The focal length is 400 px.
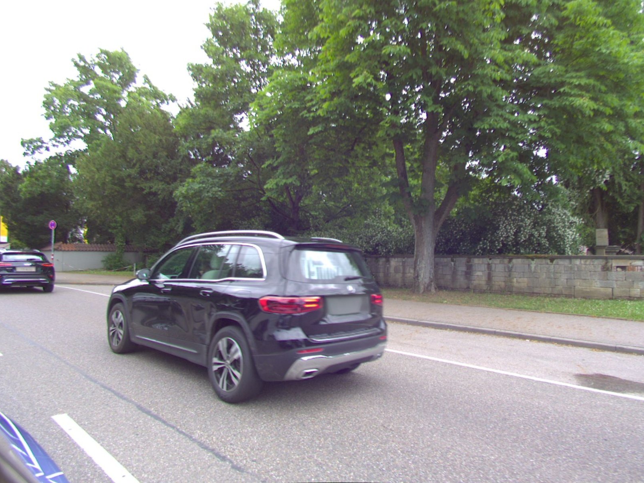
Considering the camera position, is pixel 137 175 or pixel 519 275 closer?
pixel 519 275

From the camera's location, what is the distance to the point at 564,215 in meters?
13.3

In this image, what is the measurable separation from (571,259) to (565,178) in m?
3.07

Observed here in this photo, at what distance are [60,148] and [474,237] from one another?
28.5 meters

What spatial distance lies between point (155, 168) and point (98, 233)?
1459 cm

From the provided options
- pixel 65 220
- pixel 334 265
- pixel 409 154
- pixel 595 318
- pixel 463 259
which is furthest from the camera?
pixel 65 220

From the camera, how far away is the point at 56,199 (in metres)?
30.5

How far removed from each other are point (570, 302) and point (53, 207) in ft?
109

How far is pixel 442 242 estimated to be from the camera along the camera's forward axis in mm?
15839

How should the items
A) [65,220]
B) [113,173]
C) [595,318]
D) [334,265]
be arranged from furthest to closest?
[65,220]
[113,173]
[595,318]
[334,265]

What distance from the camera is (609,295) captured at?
1149 centimetres

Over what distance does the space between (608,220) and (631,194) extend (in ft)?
10.4

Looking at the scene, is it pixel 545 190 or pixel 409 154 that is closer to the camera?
pixel 545 190

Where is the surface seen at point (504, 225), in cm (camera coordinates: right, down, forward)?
(619, -52, 1331)

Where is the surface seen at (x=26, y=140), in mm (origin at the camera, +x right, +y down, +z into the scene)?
(-20137, -6707, 28367)

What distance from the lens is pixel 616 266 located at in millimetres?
11390

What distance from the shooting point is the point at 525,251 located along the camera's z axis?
1336 centimetres

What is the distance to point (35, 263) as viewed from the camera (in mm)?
13372

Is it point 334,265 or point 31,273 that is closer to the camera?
point 334,265

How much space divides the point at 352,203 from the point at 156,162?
10.7 meters

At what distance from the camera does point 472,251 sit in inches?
567

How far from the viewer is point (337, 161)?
645 inches

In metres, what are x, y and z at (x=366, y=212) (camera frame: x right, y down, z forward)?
(2.51, -1.55, 22.22)
